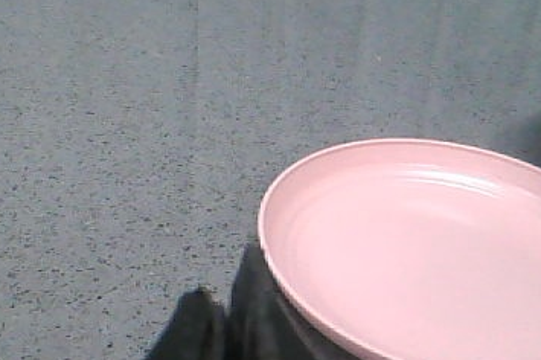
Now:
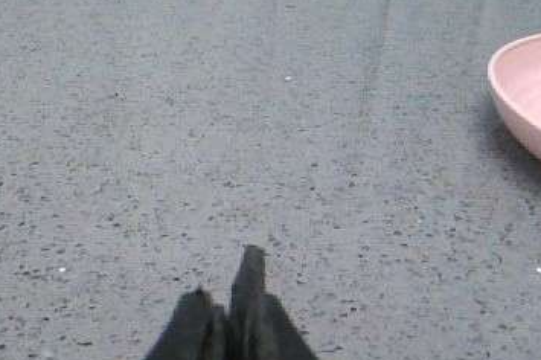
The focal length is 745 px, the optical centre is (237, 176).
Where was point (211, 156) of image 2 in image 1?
[12, 353]
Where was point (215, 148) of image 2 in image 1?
[17, 340]
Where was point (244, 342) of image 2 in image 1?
on the gripper
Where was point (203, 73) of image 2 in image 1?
[4, 230]
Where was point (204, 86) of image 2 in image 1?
[6, 249]
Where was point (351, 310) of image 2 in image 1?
out of view
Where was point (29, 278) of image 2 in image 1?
out of view
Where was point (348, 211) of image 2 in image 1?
out of view
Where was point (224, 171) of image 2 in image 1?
out of view
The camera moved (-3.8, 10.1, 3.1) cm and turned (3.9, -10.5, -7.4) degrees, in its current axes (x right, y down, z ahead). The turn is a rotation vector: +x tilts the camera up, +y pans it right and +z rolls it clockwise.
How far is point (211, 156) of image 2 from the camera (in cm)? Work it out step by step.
Same point in image 1: (12, 353)
Lens distortion: small
With the camera's turn undone = (12, 353) rotated by (-3.9, 10.5, 7.4) degrees = (128, 378)
Disparity in y = 378 - 156 = 222 px
Pixels from centre = 378 - 176 = 202 px
Depth = (focal length * move down - pixels from centre * move ahead) / disparity = (745 * 10.1 - 202 * 3.1) / 222 = (7524.5 - 626.2) / 222 = 6898.3 / 222 = 31.1 cm
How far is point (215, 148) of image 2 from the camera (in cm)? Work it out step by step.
Same point in image 1: (17, 340)
Lens distortion: small
With the camera's turn undone = (17, 340) rotated by (-3.9, 10.5, 7.4) degrees = (135, 366)
Disparity in y = 366 - 148 = 218 px
Pixels from centre = 366 - 176 = 190 px
Depth = (focal length * move down - pixels from centre * move ahead) / disparity = (745 * 10.1 - 190 * 3.1) / 218 = (7524.5 - 589) / 218 = 6935.5 / 218 = 31.8 cm
